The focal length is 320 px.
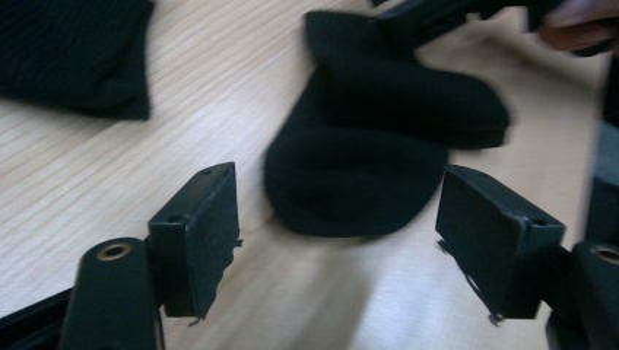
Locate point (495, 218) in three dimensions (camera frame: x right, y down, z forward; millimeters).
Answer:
(42, 10, 72)

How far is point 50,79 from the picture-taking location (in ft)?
0.38

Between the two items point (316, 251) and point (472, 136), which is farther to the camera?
point (472, 136)

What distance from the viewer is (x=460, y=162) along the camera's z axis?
165 mm

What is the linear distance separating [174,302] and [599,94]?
314 mm

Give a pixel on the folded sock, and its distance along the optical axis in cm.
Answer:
[72, 50], 12.6 cm

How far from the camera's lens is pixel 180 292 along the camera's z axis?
0.07 m

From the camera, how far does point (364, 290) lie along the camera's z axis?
121 millimetres

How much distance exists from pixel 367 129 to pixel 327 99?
23 millimetres

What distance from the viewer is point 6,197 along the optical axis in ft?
0.36

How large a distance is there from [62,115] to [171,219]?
10.4 centimetres

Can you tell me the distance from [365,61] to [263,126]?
0.179ft

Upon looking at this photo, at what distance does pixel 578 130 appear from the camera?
8.15 inches

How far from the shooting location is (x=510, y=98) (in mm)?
207

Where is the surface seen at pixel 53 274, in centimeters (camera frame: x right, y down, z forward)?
(-8.3, 3.2, 10.1)

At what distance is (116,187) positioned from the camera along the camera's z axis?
0.395 ft

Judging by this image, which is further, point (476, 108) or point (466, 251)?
point (476, 108)

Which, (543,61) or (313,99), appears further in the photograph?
(543,61)
